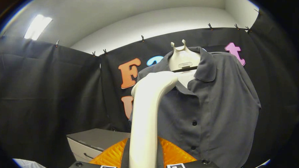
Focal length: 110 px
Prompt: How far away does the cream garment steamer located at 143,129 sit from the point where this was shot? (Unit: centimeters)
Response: ~11.0cm

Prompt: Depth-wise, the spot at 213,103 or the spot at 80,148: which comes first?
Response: the spot at 213,103

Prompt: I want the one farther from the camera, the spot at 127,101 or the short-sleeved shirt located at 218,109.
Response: the spot at 127,101

